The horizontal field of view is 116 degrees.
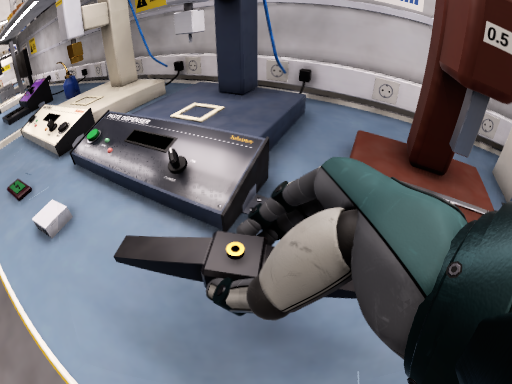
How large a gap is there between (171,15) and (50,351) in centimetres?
100.6

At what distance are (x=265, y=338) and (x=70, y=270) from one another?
246 mm

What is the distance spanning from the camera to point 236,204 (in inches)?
11.95

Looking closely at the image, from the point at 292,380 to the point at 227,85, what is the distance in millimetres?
567

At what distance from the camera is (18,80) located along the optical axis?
111.4cm

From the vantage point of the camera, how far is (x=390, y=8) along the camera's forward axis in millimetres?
462

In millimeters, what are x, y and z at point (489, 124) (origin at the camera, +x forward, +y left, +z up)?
(467, -641, 185)

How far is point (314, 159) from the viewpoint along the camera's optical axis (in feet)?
1.418

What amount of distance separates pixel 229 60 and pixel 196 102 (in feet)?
0.397

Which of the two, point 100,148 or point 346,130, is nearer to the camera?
point 100,148

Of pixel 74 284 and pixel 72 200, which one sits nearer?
pixel 74 284

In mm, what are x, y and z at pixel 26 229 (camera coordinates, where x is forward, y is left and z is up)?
(291, 376, -62)

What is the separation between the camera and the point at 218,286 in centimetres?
13.6

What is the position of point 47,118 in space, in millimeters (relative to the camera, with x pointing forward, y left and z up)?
(549, 618, 218)

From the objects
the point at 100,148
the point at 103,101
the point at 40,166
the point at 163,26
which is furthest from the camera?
the point at 163,26

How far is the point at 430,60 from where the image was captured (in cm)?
27.5

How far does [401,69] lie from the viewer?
0.551 meters

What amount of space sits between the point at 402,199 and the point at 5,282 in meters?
0.441

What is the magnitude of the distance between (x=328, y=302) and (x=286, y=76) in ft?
2.122

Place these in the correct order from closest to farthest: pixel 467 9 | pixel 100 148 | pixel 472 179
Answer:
pixel 467 9 < pixel 472 179 < pixel 100 148

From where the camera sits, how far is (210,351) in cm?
19.1

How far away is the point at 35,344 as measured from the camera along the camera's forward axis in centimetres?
77.3

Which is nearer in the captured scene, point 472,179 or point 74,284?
point 74,284
